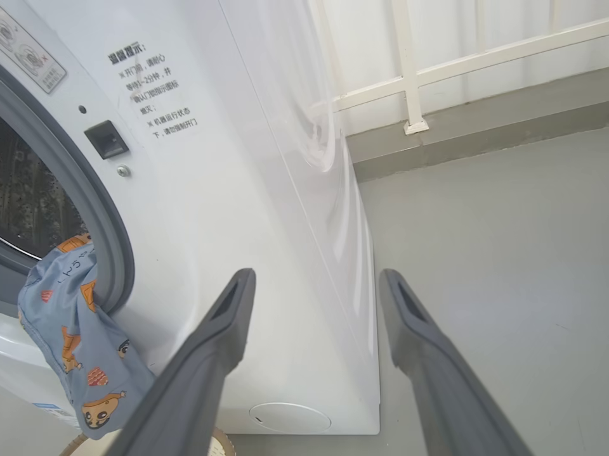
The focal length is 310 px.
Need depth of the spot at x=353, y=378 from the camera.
306mm
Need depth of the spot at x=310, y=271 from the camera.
231mm
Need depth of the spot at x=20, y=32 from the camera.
164mm
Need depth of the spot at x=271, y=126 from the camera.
204mm
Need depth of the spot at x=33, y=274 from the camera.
336mm
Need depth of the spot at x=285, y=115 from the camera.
234mm
